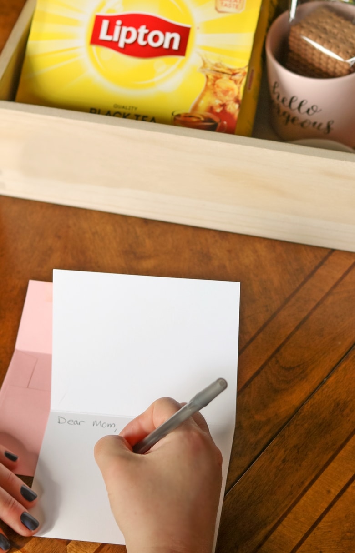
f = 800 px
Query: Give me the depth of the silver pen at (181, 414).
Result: 21.6 in
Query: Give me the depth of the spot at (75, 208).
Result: 27.4 in
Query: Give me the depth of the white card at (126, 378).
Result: 24.9 in
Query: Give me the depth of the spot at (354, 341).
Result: 25.2 in
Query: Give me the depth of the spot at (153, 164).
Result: 24.3 in
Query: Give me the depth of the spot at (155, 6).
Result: 25.8 in
